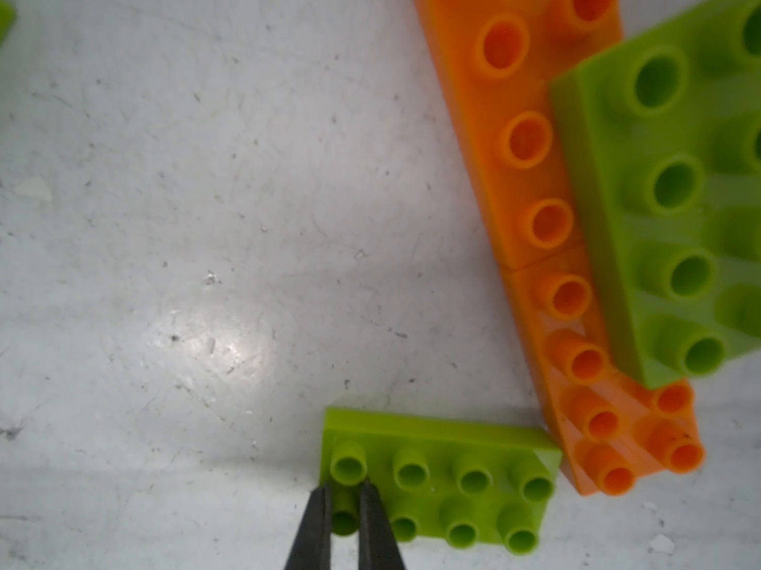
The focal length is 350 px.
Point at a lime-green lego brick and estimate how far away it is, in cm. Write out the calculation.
Pixel: (463, 478)
Opposite edges: (433, 537), (445, 419)
Size in the image = √((445 − 433)² + (537 − 419)²) = 119 px
Physical size ≈ 3.2 cm
Depth = focal length × physical size ÷ size in the image = 350 × 3.2 ÷ 119 = 9.4 cm
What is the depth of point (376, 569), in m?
0.065
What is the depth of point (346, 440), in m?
0.090
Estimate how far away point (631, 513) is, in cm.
10.7
